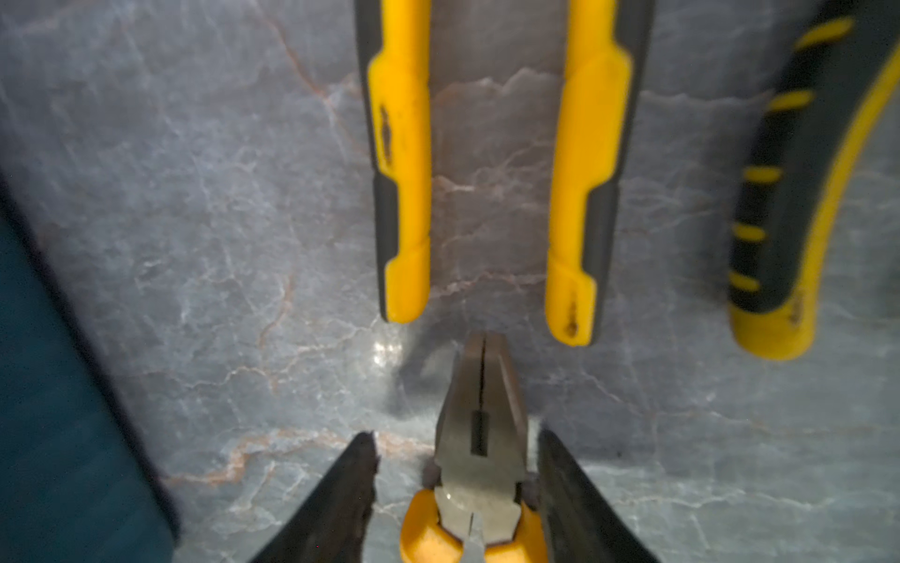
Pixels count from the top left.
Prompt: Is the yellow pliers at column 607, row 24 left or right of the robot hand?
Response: right

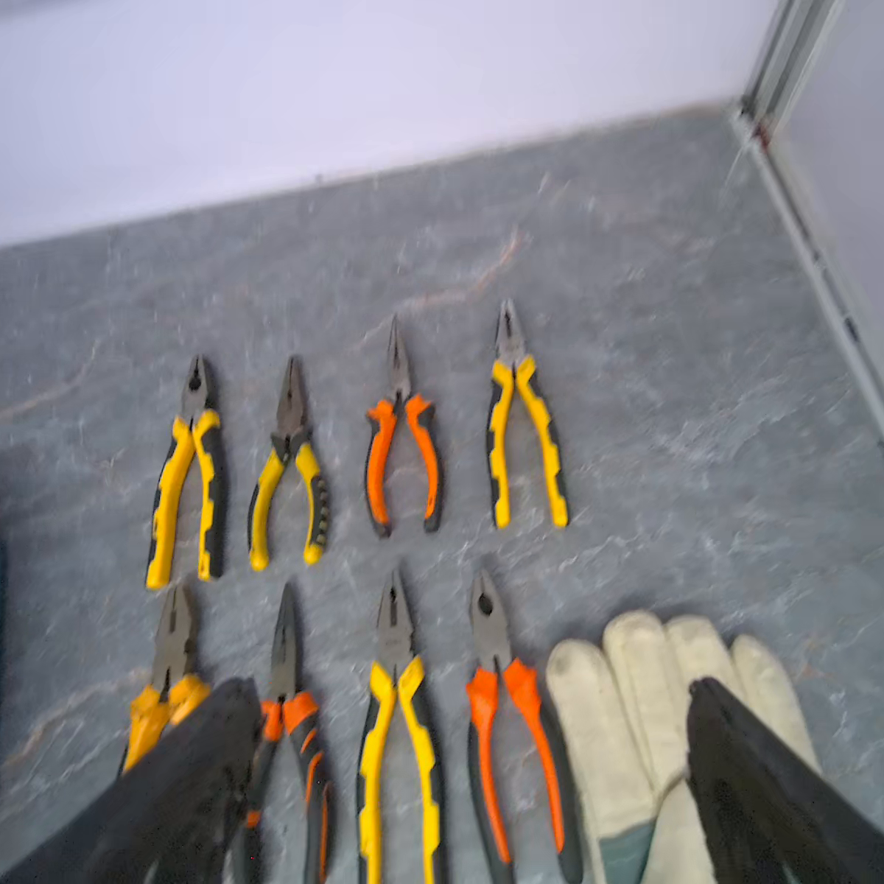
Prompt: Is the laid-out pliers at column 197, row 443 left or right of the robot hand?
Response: left

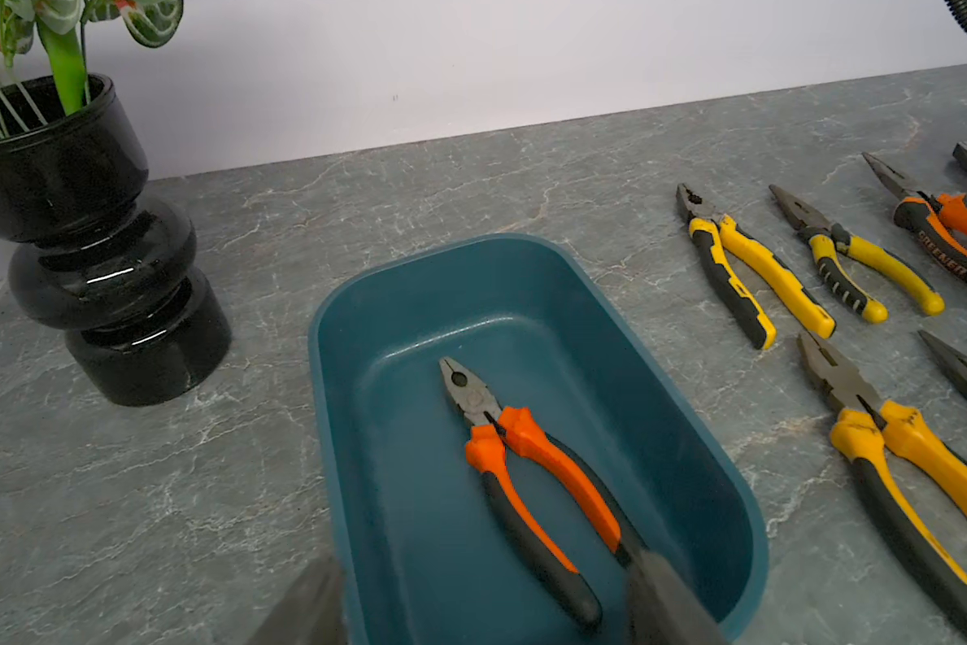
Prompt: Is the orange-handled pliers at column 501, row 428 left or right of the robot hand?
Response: right

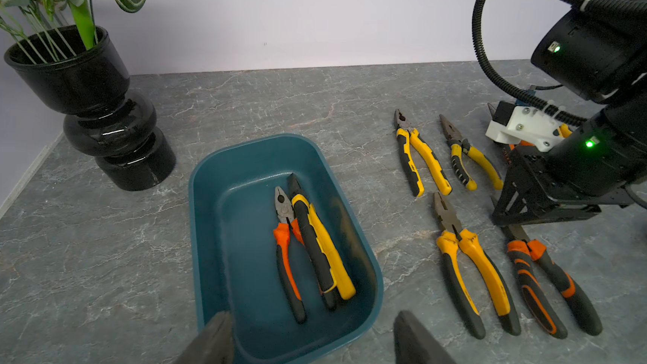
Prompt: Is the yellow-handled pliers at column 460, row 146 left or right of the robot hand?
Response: right

